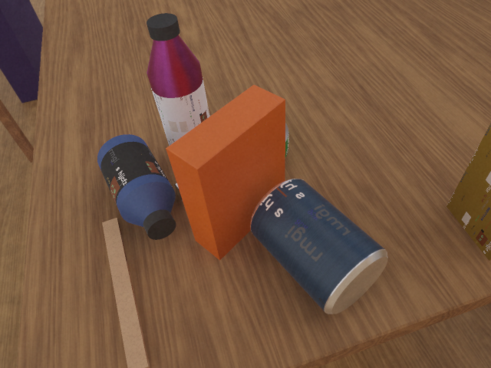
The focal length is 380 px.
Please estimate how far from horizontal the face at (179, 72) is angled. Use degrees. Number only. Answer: 66
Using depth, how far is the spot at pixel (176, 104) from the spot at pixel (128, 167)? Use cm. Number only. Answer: 8
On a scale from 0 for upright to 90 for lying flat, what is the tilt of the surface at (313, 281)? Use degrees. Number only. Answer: 23
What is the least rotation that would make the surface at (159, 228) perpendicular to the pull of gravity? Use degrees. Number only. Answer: 90
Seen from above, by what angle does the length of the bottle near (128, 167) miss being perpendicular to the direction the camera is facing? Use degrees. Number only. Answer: 60
